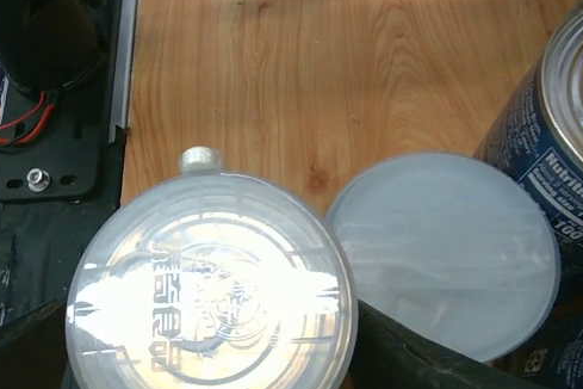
At a constant speed, which of the screw at (37, 178) or the tall can at (549, 139) would the camera reach sooner if heading straight for it? Answer: the tall can
If both were the same real size, which would look bigger in the photo: the tall can at (549, 139) or the screw at (37, 178)? Answer: the tall can
